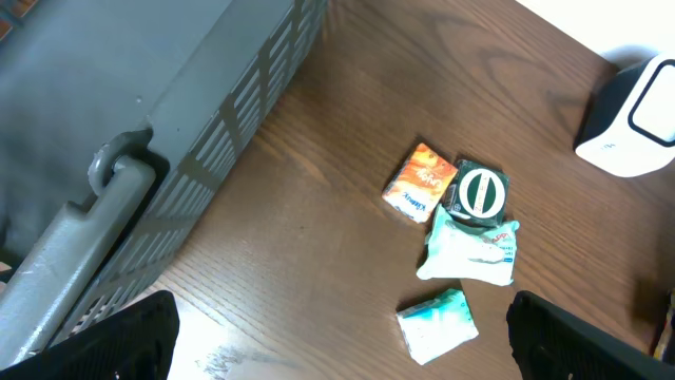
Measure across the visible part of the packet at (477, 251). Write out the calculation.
Actual size ≈ 9.8 cm
Opposite edges: (427, 241), (513, 259)
Apparent size = sqrt((513 - 427)^2 + (259 - 241)^2) = 88 px
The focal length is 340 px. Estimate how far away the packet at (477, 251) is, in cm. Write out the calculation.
Distance = focal length * actual size / apparent size = 340 * 9.8 / 88 = 37.9 cm
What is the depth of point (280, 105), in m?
0.386
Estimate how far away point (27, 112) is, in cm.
32.6
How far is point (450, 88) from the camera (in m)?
0.425
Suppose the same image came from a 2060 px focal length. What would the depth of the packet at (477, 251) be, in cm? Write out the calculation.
Distance = focal length * actual size / apparent size = 2060 * 9.8 / 88 = 229.4 cm
